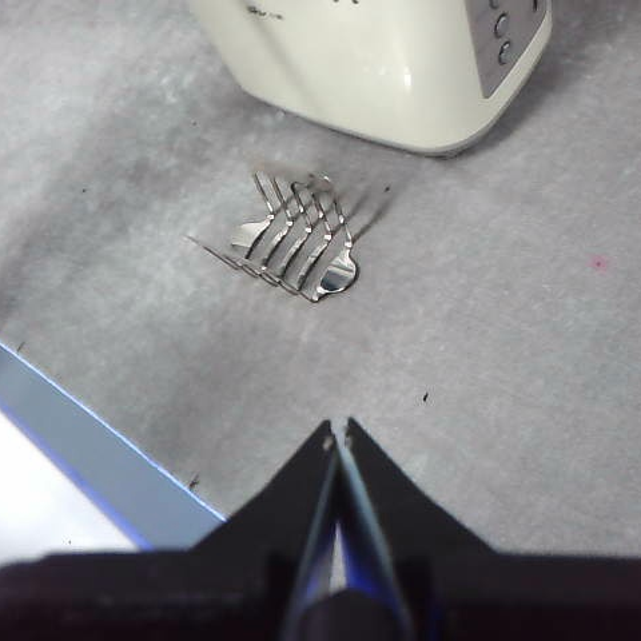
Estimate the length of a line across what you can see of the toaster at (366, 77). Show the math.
Physical span ≈ 22.9 cm
Edge pixels: (235, 77), (526, 77)
Span in the image = 526 - 235 = 291 px
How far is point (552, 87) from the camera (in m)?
0.433
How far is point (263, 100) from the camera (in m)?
0.510
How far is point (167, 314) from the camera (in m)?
0.465
